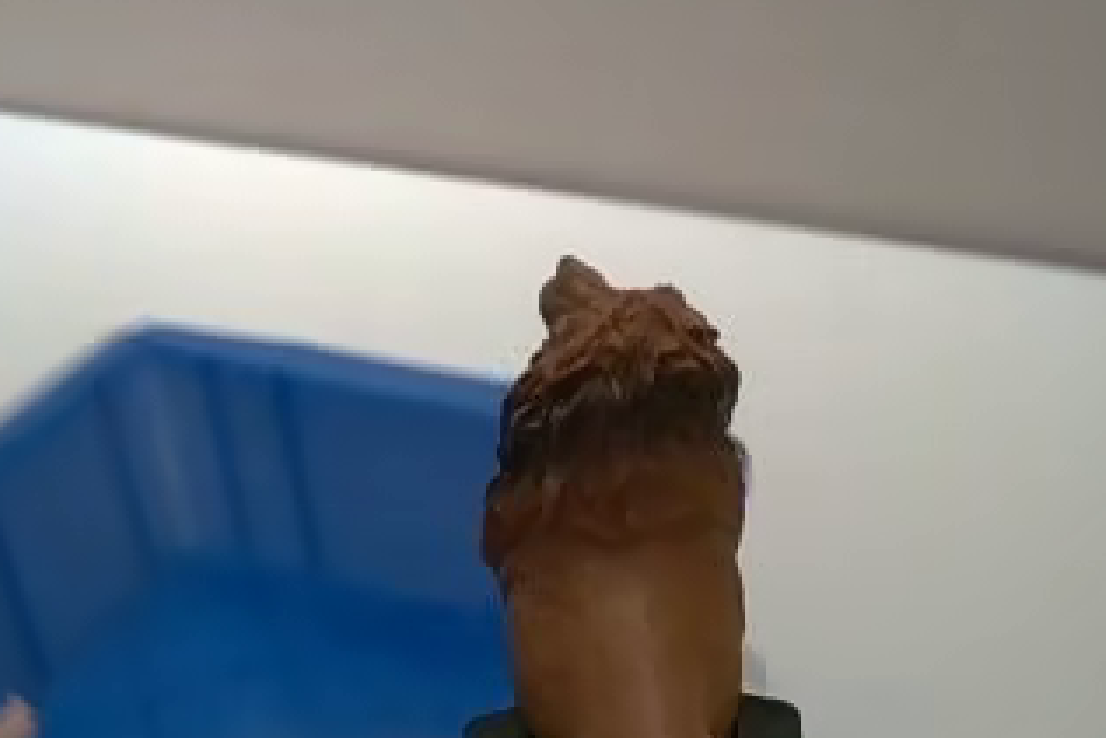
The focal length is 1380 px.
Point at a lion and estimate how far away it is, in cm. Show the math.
Position in the image: (617, 575)
Opposite edges: (511, 644), (742, 646)
Apparent size = sqrt((742 - 511)^2 + (646 - 644)^2) = 231 px
Real size ≈ 2.8 cm
Distance from the camera = focal length * real size / apparent size = 1380 * 2.8 / 231 = 16.7 cm
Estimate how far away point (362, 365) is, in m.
0.35
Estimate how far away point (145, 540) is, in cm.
38.6
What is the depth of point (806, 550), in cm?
40.5
